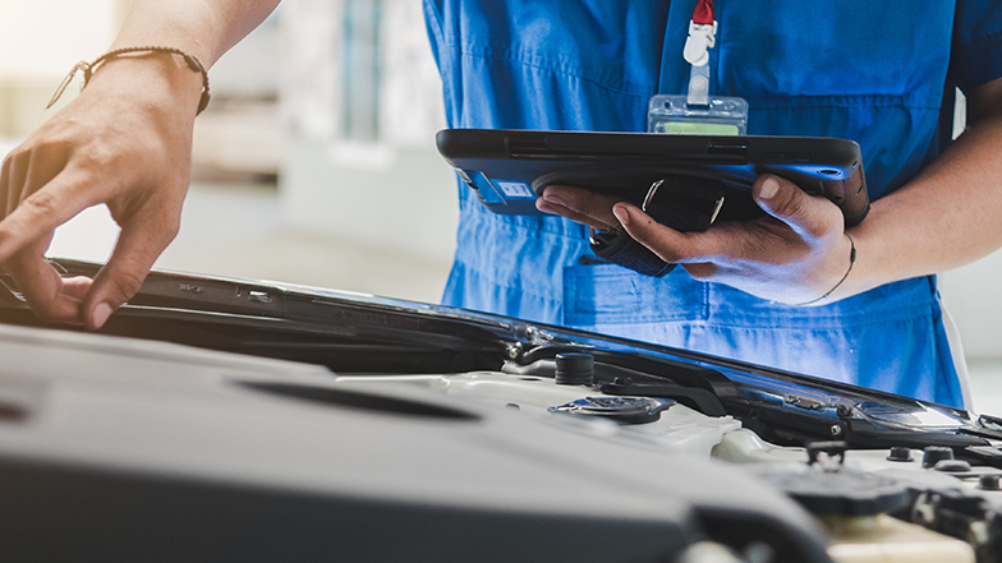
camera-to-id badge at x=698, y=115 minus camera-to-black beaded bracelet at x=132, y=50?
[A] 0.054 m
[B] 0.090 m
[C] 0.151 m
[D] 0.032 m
C
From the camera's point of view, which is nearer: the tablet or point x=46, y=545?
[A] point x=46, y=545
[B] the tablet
A
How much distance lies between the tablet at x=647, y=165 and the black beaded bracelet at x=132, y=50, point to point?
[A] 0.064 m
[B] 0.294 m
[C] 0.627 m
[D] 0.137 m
B
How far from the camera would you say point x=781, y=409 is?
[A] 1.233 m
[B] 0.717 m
B
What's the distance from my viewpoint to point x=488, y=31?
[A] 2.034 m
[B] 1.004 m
B
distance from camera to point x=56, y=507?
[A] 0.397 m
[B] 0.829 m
A
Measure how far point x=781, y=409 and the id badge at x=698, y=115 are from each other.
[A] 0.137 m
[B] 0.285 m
B
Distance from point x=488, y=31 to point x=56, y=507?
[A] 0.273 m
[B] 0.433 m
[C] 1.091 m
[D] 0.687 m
D
